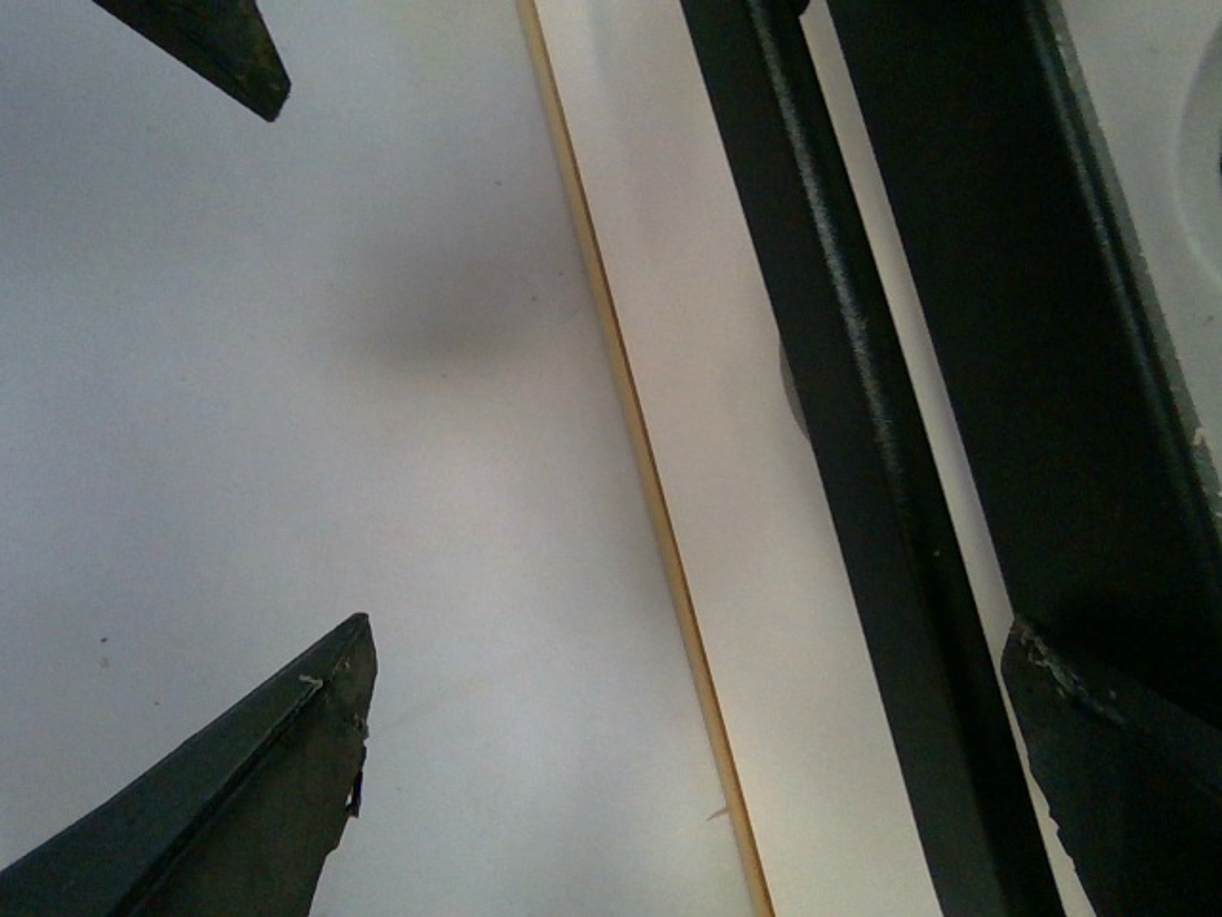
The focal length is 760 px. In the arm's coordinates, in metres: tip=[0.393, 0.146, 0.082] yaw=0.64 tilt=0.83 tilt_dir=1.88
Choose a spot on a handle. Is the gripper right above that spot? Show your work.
Handle: at (841, 480)
Where the gripper would land: (482, 645)
Gap right in the picture ≈ 0.011 m
Gap up in the picture ≈ 0.018 m
Picture right, in the arm's axes = (cos(yaw), sin(yaw)) = (cos(0.64), sin(0.64)) = (0.802, 0.597)
Picture up, in the arm's axes = (-sin(yaw), cos(yaw)) = (-0.597, 0.802)
Move = gap right × picture right + gap up × picture up = 0.011 × (0.802, 0.597) + 0.018 × (-0.597, 0.802) = (-0.002, 0.021) m
Goal = tip + move = (0.393, 0.146) + (-0.002, 0.021) = (0.391, 0.167) m
Distance to move = √((-0.002)² + 0.021²) = 0.021 m
Lined up (within 0.02 m)? 0.021 ≥ 0.02, so no
